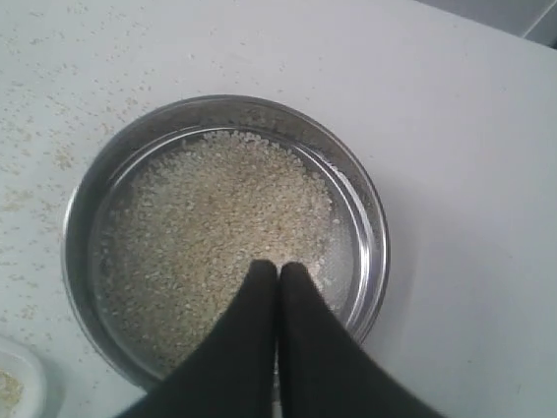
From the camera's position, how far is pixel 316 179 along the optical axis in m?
0.378

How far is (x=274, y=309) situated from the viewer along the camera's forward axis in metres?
0.104

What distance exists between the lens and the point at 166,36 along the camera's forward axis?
43.3cm

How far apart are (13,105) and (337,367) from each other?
15.68 inches

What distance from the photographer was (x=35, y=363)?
321 mm

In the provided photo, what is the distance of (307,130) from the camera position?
354mm

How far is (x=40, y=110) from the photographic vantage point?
1.289 ft

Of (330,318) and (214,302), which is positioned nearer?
(330,318)

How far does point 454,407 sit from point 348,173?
6.81 inches

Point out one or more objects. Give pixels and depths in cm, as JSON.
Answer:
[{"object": "sieve", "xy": [218, 105], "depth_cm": 35.4}, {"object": "white tray", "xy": [32, 374], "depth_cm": 31.6}, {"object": "tabletop", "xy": [485, 170], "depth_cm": 40.9}]

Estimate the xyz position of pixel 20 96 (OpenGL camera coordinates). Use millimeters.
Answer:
(-209, 91, -396)

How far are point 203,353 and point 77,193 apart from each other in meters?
0.260

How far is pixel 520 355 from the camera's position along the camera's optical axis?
1.150 ft

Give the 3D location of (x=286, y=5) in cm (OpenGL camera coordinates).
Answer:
(0.8, 19.6, -46.1)

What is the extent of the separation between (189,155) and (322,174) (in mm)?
103

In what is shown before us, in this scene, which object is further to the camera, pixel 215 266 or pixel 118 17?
pixel 118 17

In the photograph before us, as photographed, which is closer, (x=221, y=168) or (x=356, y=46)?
(x=221, y=168)

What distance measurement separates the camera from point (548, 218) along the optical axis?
396 millimetres
